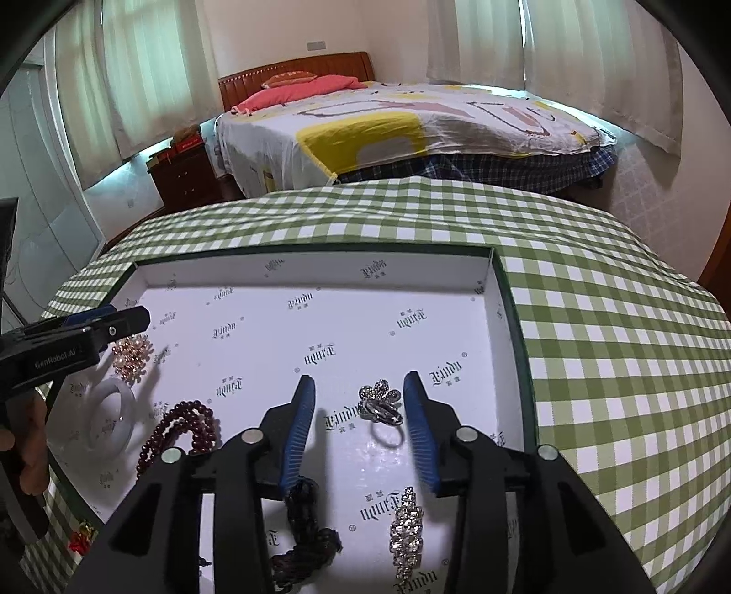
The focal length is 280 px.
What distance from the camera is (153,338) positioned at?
0.19 meters

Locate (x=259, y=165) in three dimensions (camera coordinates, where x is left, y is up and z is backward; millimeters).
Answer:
(234, 353, -572)

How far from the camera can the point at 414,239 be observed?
8.55 inches

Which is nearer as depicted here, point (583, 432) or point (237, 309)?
point (583, 432)

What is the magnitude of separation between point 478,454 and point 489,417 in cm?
6.5

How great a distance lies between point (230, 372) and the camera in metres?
0.16

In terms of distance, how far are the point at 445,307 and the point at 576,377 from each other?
0.322ft

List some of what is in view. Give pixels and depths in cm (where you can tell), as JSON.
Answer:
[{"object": "rhinestone clip", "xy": [406, 530], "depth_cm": 8.6}, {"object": "small red trinket", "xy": [82, 537]}, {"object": "white bangle", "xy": [111, 419]}, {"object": "silver flower ring", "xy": [381, 404]}, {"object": "dark braided cord", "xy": [306, 526]}, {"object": "dark red bead bracelet", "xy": [183, 429]}]

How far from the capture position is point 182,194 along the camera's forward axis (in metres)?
1.63

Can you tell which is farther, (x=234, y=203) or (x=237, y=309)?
(x=234, y=203)

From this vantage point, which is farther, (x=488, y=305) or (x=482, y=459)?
(x=488, y=305)

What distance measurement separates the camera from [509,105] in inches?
26.06

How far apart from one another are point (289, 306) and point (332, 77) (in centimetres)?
219.8

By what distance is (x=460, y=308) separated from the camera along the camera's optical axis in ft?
0.56

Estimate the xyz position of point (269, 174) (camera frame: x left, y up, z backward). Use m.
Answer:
(0.193, 0.305, -0.540)

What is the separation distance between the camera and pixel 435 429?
0.08 m

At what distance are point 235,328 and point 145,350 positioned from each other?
87 millimetres

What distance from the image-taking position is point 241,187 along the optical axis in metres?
1.18
